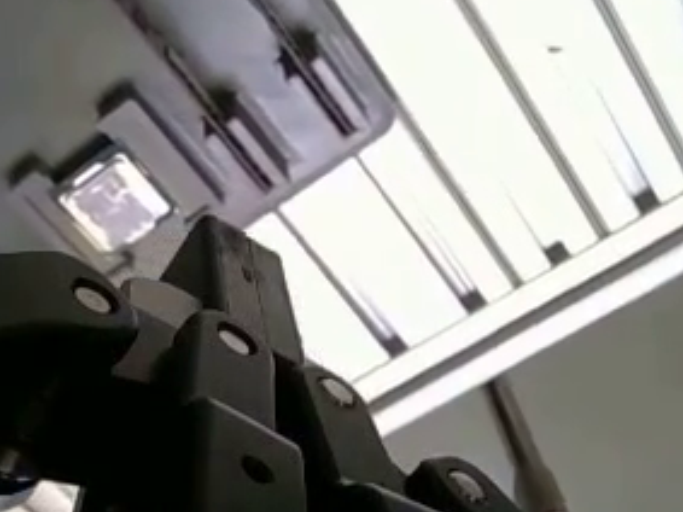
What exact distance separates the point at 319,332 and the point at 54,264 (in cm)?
31.8

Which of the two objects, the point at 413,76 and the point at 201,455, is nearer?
the point at 201,455

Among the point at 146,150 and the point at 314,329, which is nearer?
the point at 146,150

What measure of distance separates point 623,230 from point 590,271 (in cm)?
2.2

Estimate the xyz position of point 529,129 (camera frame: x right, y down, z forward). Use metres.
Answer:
(0.071, -0.049, 0.390)

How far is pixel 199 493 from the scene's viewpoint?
8.3cm

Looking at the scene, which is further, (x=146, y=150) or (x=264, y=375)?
(x=146, y=150)

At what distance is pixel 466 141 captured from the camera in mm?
388

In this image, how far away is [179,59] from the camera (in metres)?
0.347

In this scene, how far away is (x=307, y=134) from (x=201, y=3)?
0.209 ft

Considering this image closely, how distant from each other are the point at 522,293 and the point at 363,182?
0.296 ft

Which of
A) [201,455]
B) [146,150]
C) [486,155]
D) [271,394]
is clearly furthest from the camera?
[486,155]

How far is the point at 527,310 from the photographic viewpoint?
0.435m

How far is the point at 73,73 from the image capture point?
34.5 centimetres

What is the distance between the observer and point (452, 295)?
424mm

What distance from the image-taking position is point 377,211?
15.66 inches

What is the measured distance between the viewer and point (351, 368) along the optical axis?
1.433ft

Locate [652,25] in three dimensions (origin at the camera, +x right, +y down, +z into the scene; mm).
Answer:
(112, -84, 375)

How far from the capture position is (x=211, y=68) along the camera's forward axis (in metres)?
0.351

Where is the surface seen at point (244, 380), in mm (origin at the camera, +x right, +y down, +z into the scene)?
(-11, 14, 109)

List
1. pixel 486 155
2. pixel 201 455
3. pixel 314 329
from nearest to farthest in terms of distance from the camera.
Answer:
pixel 201 455, pixel 486 155, pixel 314 329

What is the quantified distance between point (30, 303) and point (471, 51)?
293mm

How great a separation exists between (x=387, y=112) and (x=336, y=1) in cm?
4.6
